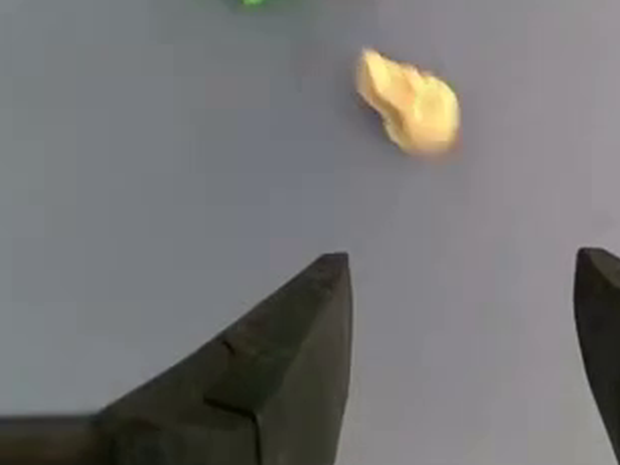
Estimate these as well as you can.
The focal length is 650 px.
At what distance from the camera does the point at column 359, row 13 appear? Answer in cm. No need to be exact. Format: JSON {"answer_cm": 14}
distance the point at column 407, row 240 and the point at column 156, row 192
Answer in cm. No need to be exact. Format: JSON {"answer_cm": 5}
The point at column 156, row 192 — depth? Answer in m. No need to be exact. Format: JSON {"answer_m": 0.14}
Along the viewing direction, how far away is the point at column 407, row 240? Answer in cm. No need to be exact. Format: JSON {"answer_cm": 15}
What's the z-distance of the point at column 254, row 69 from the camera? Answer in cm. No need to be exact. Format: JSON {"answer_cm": 14}
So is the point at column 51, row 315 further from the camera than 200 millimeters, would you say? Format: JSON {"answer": false}
